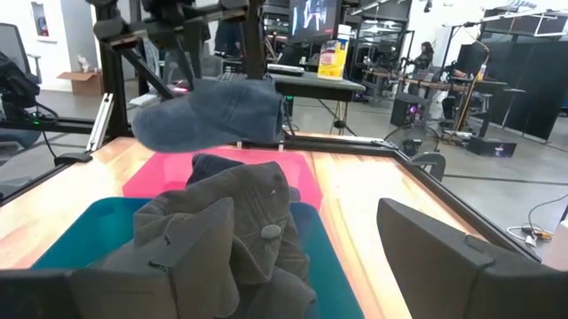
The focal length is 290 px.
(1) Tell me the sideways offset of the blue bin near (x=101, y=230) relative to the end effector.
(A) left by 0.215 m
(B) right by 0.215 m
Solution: A
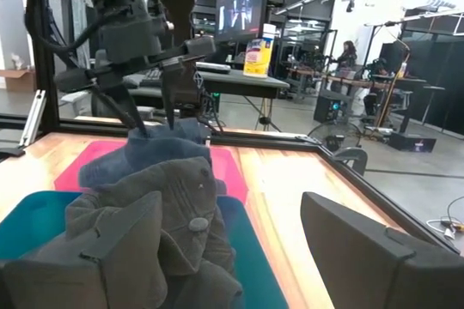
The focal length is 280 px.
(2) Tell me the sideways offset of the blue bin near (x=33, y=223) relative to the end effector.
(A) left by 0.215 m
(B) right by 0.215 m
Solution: A
